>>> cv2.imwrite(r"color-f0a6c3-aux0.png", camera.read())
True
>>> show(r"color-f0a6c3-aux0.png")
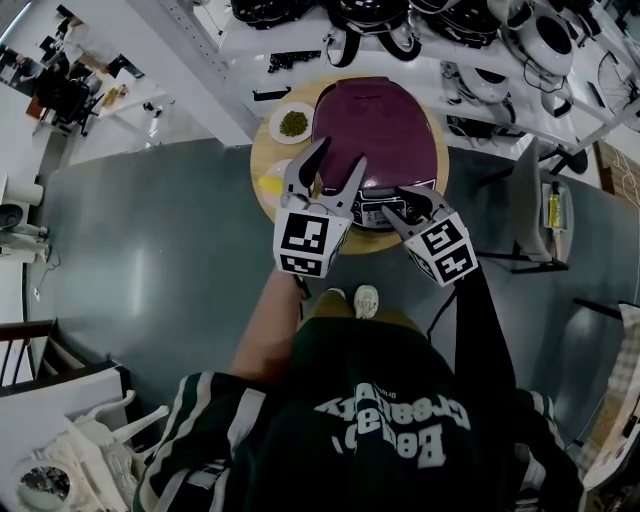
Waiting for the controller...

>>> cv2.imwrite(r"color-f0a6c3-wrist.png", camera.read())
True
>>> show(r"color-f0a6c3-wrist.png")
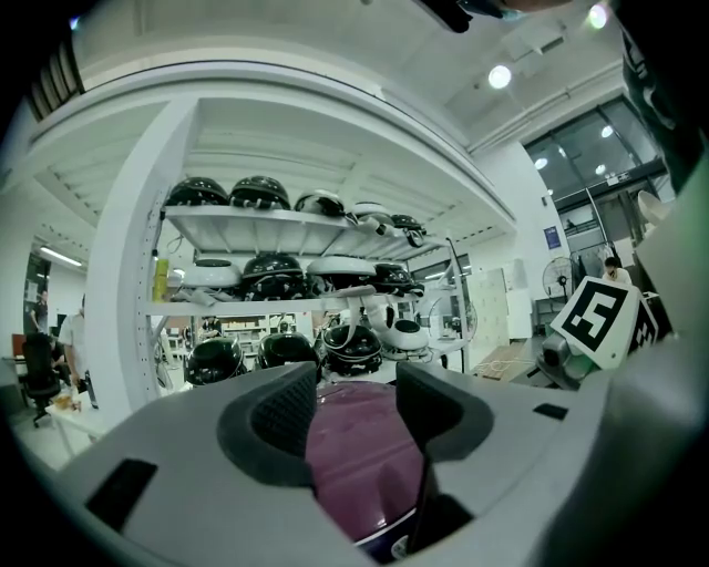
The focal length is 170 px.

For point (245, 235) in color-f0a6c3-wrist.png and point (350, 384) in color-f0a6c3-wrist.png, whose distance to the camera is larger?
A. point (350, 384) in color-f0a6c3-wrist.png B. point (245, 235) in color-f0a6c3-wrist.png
B. point (245, 235) in color-f0a6c3-wrist.png
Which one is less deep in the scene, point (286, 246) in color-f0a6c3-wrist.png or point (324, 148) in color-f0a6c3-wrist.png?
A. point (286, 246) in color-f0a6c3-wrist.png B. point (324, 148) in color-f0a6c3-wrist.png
A. point (286, 246) in color-f0a6c3-wrist.png
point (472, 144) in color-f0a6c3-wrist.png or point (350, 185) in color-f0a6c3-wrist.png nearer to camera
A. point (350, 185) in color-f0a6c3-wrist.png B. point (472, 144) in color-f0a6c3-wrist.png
A. point (350, 185) in color-f0a6c3-wrist.png
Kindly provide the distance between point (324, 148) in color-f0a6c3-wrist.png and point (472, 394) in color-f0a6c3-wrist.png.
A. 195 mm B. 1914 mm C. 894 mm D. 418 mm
B. 1914 mm
